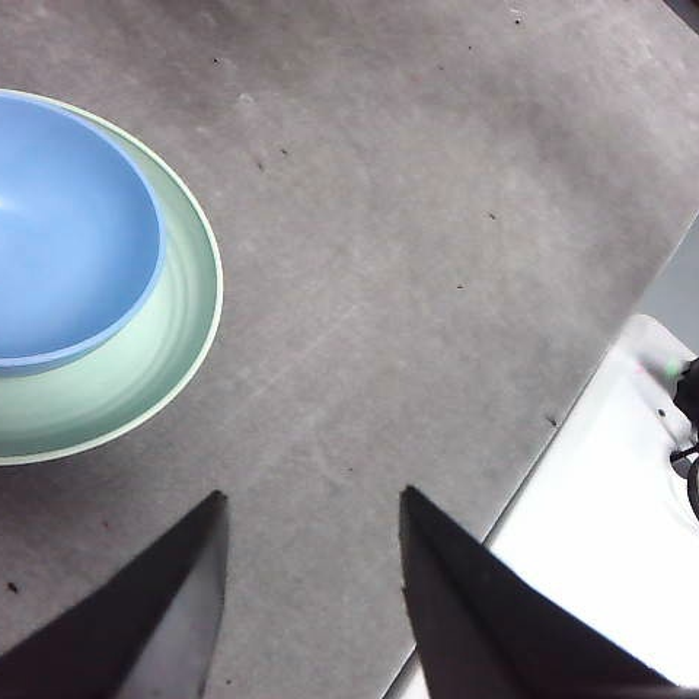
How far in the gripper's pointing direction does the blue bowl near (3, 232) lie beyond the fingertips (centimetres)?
21.6 centimetres
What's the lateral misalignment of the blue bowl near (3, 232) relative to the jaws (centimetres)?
left: 15.2 centimetres
